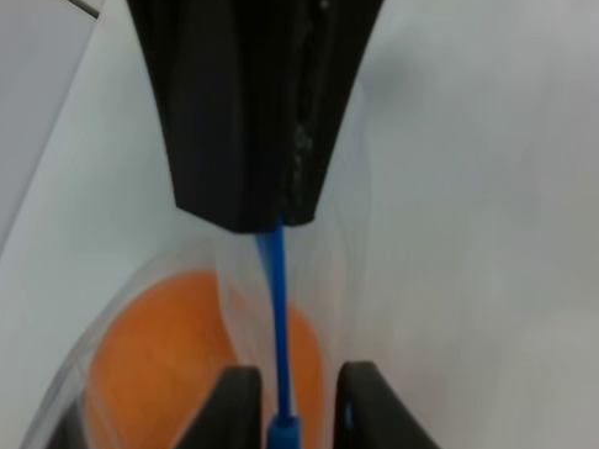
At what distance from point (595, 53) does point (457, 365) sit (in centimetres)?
11.0

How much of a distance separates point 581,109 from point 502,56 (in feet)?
0.131

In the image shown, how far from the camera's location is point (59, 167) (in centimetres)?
42.6

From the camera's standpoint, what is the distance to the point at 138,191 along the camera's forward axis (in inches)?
14.25

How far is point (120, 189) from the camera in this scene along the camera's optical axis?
0.374 m

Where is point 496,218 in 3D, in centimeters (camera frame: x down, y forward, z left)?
(-0.2, 25.3, -6.5)

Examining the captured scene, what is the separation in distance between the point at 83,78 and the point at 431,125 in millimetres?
243

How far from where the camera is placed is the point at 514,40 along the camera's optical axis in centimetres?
27.1

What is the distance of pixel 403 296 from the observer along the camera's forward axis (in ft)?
0.874

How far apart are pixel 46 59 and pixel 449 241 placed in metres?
0.291

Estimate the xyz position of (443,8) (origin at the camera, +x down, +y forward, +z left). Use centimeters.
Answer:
(-8.5, 29.8, -5.6)

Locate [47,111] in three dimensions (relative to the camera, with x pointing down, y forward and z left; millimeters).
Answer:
(-68, 449, 152)

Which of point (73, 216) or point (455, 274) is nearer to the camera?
point (455, 274)

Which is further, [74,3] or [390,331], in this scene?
[74,3]

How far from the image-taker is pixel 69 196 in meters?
0.407

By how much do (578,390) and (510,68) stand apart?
0.114 meters

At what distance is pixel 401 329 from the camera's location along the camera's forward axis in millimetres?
263

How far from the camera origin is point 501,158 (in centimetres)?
25.9

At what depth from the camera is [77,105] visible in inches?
17.20

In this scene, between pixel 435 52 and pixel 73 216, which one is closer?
pixel 435 52

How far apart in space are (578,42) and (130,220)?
0.694 feet
